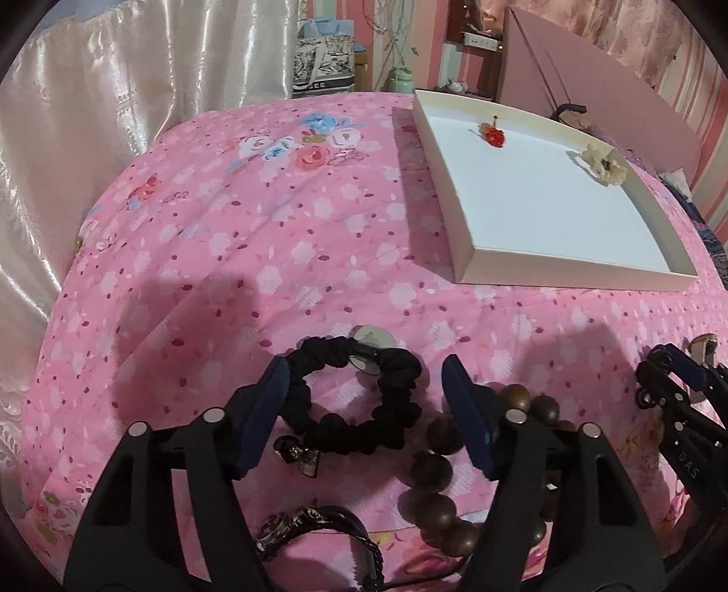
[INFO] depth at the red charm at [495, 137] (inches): 9.8
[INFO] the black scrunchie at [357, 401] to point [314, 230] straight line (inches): 4.3
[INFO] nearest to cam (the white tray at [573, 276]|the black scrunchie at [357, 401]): black scrunchie
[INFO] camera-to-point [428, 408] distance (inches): 4.9
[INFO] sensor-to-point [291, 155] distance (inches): 8.3
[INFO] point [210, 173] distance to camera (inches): 8.0
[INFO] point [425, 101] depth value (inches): 10.3
